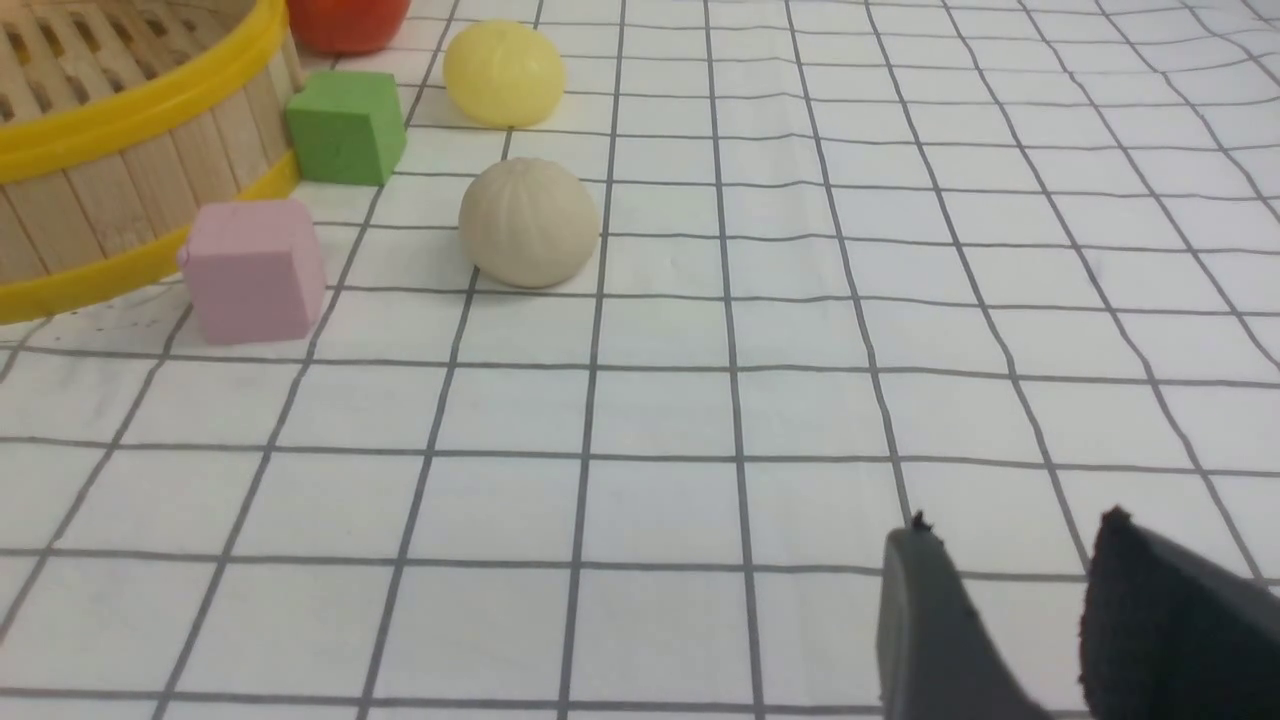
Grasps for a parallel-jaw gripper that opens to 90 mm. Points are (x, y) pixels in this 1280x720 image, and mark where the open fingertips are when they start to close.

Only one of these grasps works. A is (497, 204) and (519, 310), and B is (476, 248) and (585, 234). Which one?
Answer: A

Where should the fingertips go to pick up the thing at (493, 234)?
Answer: [[426, 256], [631, 227]]

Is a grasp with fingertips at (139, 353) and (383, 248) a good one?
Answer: Yes

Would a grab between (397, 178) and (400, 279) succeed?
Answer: No

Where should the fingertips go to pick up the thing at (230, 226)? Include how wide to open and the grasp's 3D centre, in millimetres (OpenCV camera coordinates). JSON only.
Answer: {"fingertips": [[183, 297], [353, 291]], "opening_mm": 57, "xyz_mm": [-137, -29, 320]}

